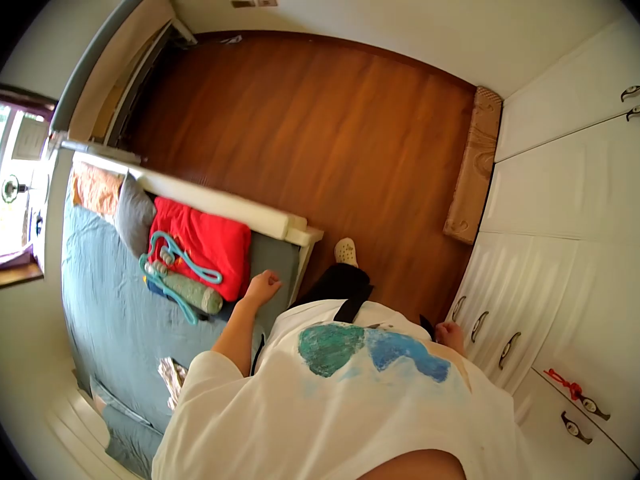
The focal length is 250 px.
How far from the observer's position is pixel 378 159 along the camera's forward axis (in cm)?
121.3

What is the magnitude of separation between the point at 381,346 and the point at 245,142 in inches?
52.61

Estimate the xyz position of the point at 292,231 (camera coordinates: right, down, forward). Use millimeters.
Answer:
(-89, -28, 808)

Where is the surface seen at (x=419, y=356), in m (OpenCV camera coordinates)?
(0.117, 0.138, 0.252)

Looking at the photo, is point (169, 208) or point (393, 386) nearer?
point (393, 386)

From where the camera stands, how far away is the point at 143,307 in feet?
3.064

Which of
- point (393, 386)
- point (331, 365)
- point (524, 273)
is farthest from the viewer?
point (524, 273)

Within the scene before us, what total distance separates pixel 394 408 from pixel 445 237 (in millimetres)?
1184

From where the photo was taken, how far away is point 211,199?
822mm

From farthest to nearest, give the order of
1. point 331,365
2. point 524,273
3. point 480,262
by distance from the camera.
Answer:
1. point 480,262
2. point 524,273
3. point 331,365

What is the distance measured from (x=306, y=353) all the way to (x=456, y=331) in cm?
48.0

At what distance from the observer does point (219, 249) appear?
0.748 m

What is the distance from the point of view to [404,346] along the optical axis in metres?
0.263

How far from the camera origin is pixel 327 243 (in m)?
1.246

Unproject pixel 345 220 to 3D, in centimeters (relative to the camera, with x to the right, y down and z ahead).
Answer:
(12.7, -9.7, 122.9)

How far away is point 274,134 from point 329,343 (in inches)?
49.71

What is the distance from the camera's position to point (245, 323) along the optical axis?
1.454 feet

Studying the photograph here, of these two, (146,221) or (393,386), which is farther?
(146,221)

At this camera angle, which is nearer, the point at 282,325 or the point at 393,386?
the point at 393,386

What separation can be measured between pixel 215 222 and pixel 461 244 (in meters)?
1.164

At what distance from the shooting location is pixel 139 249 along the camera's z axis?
817 millimetres

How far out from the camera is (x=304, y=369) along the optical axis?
0.713 feet

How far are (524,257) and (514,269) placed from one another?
65mm
